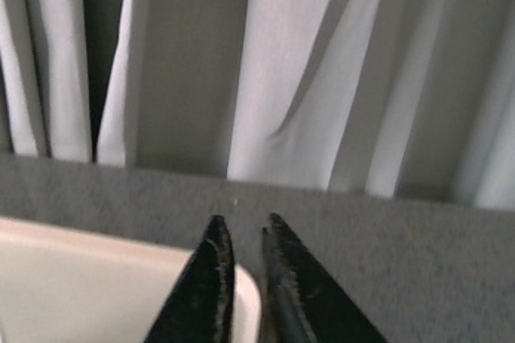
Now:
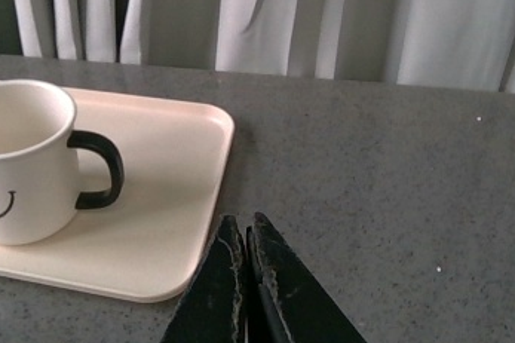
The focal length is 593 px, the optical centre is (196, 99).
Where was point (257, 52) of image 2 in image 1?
[288, 162]
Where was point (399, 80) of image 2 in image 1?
[483, 201]
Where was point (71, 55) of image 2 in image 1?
[31, 151]
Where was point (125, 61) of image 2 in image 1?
[104, 161]
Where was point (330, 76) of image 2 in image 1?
[387, 194]
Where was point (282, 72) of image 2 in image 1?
[322, 185]
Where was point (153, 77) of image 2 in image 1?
[142, 193]
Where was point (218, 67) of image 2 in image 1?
[233, 175]
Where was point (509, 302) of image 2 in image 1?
out of view
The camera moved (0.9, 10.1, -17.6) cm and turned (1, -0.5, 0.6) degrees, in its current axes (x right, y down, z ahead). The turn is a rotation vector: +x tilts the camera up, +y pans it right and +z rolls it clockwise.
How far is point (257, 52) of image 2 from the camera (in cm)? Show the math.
Match in image 1: (288, 162)
Lens distortion: small
With the camera's turn undone = (288, 162) rotated by (-1, 0.5, -0.6) degrees = (294, 172)
Parallax in y = 172 − 52 = 120 px
Pixels from centre = 172 − 99 = 73 px
Depth = (focal length × move down − pixels from centre × move ahead) / parallax = (593 × 10.1 − 73 × (-17.6)) / 120 = (5989.3 − (-1284.8)) / 120 = 7274.1 / 120 = 60.6 cm
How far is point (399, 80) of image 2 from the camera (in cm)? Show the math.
Match in image 1: (483, 201)
Lens distortion: small
With the camera's turn undone = (483, 201) rotated by (-1, 0.5, -0.6) degrees = (491, 209)
Parallax in y = 209 − 80 = 129 px
Pixels from centre = 209 − 99 = 110 px
Depth = (focal length × move down − pixels from centre × move ahead) / parallax = (593 × 10.1 − 110 × (-17.6)) / 129 = (5989.3 − (-1936)) / 129 = 7925.3 / 129 = 61.4 cm
